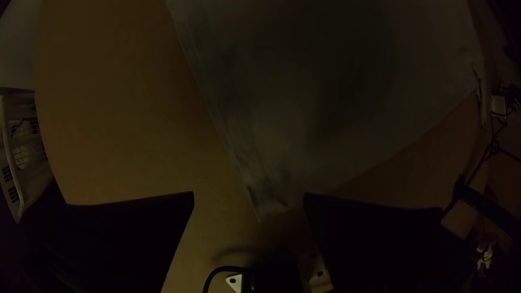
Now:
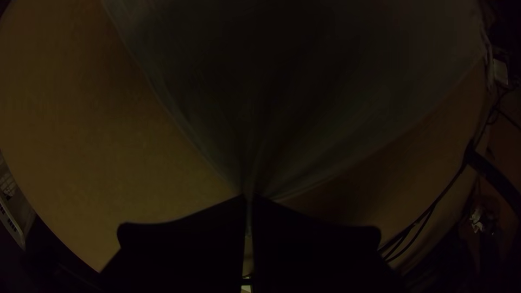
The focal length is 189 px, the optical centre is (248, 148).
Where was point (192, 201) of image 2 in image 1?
[213, 187]
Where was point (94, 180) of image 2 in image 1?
[138, 160]
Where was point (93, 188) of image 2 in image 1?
[134, 166]
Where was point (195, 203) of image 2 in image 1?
[215, 190]
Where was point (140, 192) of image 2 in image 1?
[175, 175]
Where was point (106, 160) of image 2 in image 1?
[156, 146]
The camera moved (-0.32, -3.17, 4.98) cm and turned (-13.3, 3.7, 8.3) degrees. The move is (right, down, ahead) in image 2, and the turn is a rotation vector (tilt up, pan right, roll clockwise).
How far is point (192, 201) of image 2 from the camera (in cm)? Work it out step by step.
Same point in image 1: (213, 187)
Lens distortion: small
With the camera's turn undone = (213, 187) rotated by (13.3, -3.7, -8.3) degrees = (204, 148)
Shift in y = 148 - 201 = -53 px
Pixels from centre = 148 - 148 = 0 px
Depth = (focal length · move down - pixels from centre · move ahead) / shift = (189 · (-3.17) - 0 · 4.98) / (-53) = (-599.13 - 0) / (-53) = -599.13 / (-53) = 11.3 cm
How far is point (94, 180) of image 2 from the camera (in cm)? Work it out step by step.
Same point in image 1: (138, 160)
Lens distortion: too large to triangulate
Depth ≈ 10.0 cm
